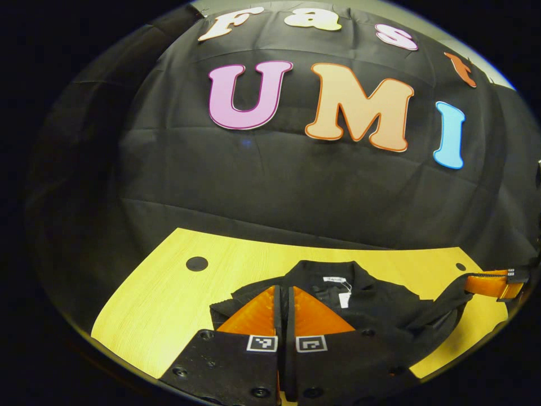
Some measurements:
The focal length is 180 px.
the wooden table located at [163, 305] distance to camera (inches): 8.7
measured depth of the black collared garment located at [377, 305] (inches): 9.4
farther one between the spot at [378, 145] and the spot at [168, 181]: spot at [168, 181]
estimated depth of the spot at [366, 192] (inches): 19.6
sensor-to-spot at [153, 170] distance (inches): 23.3
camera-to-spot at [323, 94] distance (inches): 16.4
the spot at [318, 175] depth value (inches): 20.6
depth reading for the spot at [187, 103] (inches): 20.4
